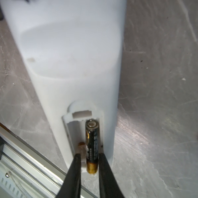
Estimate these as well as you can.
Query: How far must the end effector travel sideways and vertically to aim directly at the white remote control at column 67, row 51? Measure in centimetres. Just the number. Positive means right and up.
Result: (-1, +8)
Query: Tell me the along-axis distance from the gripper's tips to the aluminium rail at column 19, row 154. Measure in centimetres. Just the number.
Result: 9
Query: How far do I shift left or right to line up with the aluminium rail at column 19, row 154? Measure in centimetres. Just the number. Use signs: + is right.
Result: -14
